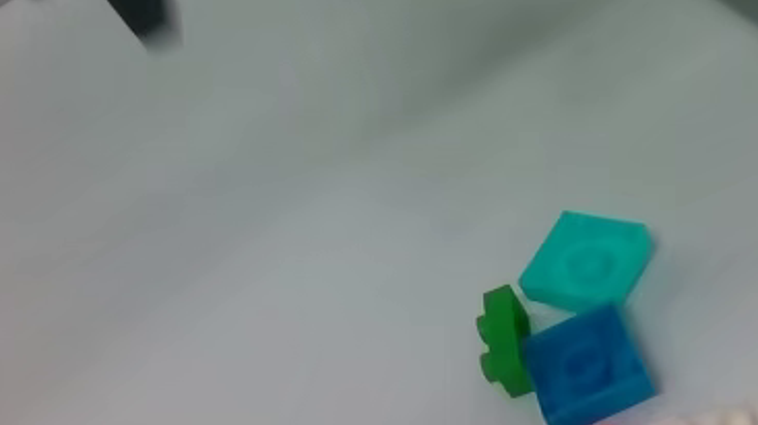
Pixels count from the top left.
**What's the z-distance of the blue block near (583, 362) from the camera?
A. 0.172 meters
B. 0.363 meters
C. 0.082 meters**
B.

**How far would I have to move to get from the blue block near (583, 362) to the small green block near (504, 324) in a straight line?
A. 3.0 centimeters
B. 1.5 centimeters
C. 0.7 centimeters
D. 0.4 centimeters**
A.

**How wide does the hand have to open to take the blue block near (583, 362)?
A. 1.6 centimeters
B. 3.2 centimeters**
B.

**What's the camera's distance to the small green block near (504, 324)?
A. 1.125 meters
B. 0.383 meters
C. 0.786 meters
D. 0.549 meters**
B.

